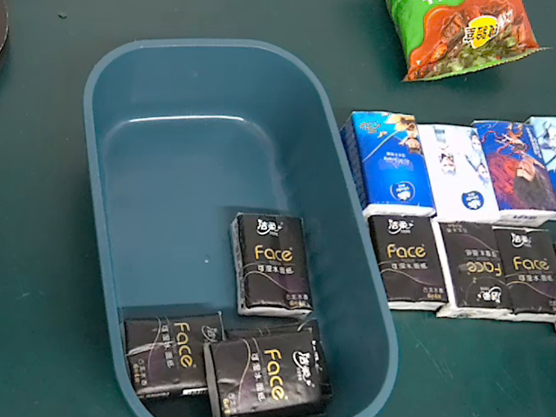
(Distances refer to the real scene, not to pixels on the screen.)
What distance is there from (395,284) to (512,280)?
0.288ft

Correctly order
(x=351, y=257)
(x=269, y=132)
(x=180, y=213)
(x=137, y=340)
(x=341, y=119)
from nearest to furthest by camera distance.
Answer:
1. (x=137, y=340)
2. (x=351, y=257)
3. (x=180, y=213)
4. (x=269, y=132)
5. (x=341, y=119)

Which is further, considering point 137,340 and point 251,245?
point 251,245

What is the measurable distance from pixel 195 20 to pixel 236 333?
0.25 meters

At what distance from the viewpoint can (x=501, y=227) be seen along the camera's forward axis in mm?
449

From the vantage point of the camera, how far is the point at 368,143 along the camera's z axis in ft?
1.41

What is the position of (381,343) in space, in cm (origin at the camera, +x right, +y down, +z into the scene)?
(5.6, 7.3, 33.1)

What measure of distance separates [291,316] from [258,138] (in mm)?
131

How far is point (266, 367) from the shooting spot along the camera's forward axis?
31.3 cm

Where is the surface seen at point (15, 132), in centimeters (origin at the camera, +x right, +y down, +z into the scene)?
(-18.3, -5.1, 36.1)

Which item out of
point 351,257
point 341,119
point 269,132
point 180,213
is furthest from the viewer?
point 341,119

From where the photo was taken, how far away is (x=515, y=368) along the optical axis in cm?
42.8

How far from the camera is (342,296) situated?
1.178 feet

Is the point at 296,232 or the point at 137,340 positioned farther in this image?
the point at 296,232

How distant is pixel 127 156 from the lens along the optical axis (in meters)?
0.38

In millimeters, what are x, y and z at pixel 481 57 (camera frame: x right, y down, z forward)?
(156, -111, 524)

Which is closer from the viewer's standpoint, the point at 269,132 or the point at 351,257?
the point at 351,257

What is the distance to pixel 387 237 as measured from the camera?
409 millimetres

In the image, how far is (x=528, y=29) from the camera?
0.54 metres

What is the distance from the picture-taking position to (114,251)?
0.35m

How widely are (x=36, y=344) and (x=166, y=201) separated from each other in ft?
0.42

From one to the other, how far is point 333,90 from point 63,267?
260 millimetres

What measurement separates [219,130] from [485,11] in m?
0.24
